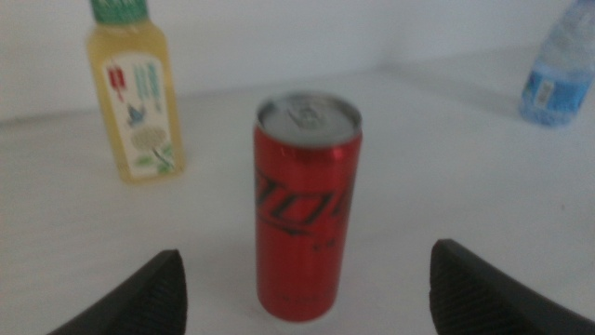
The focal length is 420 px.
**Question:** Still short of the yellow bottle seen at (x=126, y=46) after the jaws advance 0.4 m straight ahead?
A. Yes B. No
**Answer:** B

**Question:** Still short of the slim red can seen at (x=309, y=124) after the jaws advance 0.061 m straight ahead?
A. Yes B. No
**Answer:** A

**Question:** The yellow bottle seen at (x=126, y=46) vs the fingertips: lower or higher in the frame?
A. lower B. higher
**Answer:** B

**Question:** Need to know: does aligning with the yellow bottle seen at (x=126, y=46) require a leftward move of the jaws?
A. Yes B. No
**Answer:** A

